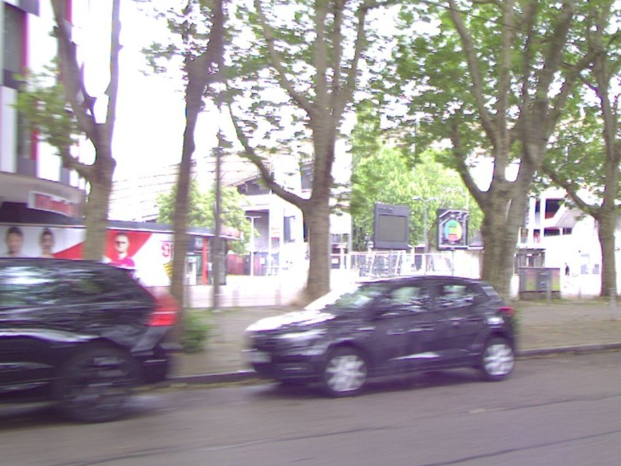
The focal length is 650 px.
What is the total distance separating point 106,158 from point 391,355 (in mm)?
11479

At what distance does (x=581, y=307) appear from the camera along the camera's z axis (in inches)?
818

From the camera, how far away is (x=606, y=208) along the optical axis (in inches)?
1102

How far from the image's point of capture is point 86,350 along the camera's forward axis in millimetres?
6539

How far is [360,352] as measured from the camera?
26.7 feet

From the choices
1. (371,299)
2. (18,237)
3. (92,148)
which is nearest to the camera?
(371,299)

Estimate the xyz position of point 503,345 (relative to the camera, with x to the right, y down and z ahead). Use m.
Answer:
(2.81, 1.58, 9.41)

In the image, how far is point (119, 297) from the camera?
6.98m

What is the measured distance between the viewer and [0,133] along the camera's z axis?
79.2 feet

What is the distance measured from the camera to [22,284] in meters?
6.66

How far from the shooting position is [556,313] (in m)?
18.3

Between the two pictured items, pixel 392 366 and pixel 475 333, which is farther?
pixel 475 333

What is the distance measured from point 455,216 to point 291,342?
3940 centimetres

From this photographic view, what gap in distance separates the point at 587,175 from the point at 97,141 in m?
25.7

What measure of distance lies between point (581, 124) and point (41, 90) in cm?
3127

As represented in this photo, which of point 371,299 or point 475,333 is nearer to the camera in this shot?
point 371,299

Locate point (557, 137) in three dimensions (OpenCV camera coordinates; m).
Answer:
(12.98, -4.79, 34.07)

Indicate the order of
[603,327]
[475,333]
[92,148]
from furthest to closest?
[92,148] → [603,327] → [475,333]

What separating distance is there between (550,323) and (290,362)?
33.0ft

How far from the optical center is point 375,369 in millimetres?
8487

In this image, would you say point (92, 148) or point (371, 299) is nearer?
point (371, 299)

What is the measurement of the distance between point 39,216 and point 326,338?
29.7 m

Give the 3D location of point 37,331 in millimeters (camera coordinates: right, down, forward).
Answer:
(-2657, 926, 6355)
